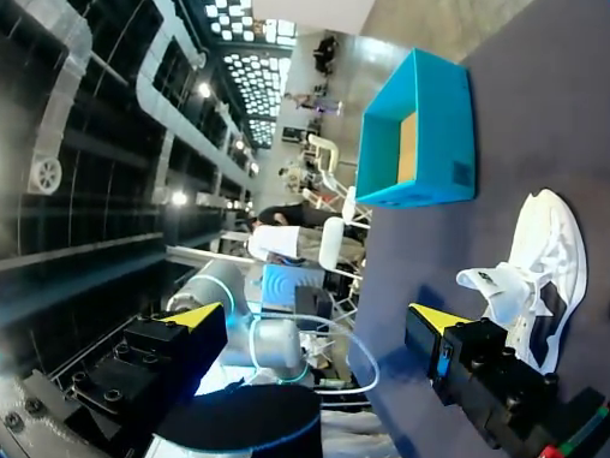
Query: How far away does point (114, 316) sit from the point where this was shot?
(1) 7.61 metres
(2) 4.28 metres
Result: (2)
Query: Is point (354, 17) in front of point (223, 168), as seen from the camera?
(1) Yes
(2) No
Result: (1)
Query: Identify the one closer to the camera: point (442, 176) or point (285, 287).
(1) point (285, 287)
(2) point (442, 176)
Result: (2)
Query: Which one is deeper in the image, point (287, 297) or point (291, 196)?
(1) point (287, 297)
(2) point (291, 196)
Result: (2)
